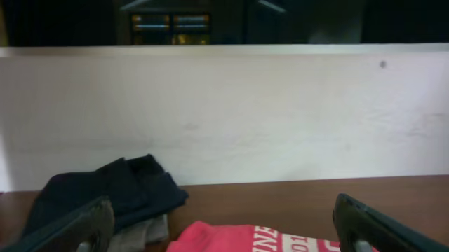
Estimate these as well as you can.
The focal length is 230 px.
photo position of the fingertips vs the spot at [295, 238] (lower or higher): higher
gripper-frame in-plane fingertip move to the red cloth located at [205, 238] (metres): left: 0.034, down: 0.285
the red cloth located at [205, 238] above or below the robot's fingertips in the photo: below
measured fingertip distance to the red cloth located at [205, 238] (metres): 0.352
